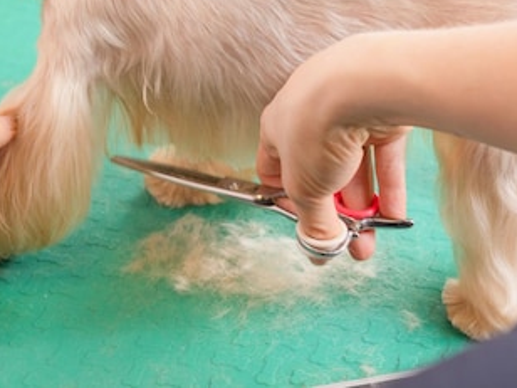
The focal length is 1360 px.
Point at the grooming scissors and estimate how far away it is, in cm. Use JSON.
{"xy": [269, 200], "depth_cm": 69.9}
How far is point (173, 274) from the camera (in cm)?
74.3
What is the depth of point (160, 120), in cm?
75.9
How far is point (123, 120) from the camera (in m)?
0.775
